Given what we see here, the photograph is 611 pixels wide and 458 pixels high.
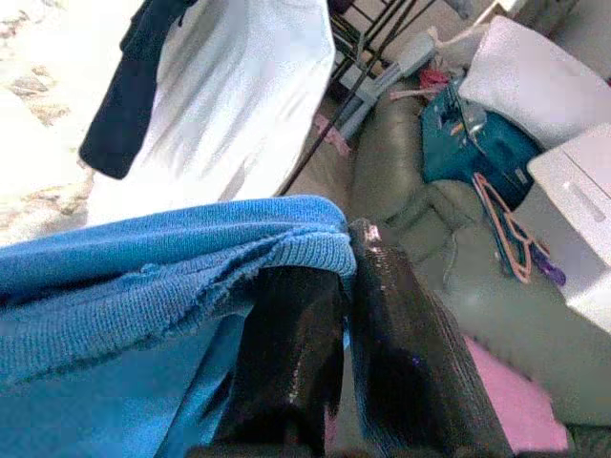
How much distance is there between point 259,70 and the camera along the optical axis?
24.14 inches

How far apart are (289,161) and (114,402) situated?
543mm

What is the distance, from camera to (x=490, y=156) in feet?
3.249

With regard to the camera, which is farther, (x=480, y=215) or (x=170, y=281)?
(x=480, y=215)

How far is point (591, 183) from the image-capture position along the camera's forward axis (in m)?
0.848

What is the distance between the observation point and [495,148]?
990mm

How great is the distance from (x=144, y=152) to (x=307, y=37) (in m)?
0.373

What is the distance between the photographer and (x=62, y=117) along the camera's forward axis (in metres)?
1.049

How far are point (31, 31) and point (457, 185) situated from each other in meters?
1.325

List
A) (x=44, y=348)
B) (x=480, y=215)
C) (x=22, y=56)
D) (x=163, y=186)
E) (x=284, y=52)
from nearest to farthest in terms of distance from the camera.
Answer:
(x=44, y=348), (x=284, y=52), (x=163, y=186), (x=480, y=215), (x=22, y=56)

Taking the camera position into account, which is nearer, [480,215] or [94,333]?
[94,333]

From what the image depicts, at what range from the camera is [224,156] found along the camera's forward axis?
0.641 metres

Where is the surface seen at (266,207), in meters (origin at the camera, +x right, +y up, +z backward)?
(-0.009, 0.004, -0.085)

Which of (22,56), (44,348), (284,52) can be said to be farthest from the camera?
(22,56)

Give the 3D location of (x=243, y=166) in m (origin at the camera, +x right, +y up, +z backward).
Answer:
(-0.105, 0.101, -0.654)

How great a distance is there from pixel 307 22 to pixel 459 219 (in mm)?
552

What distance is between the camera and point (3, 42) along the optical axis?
3.550ft

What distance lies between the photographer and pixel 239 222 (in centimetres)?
7.8

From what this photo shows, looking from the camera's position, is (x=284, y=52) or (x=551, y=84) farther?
(x=551, y=84)

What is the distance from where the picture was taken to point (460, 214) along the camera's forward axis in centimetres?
89.8

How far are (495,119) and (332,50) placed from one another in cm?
61.4

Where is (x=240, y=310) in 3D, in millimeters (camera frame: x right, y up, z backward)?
(-12, -16, -71)

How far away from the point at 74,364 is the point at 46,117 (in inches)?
47.12
